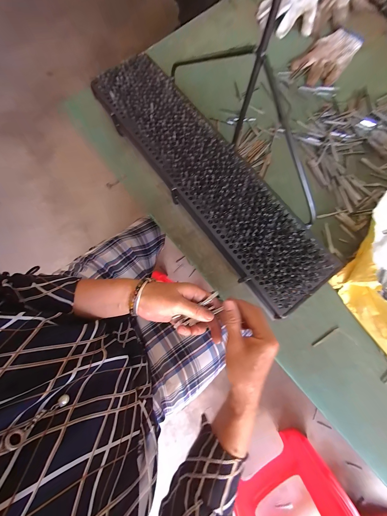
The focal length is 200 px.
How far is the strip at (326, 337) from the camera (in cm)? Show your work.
Edges: (312, 346), (338, 326)
Real span ~ 6.3 cm
Apparent span = sqrt((338 - 312)**2 + (346 - 326)**2) = 33 px
Depth = focal length * real span / apparent span = 200 * 6.3 / 33 = 38.2 cm
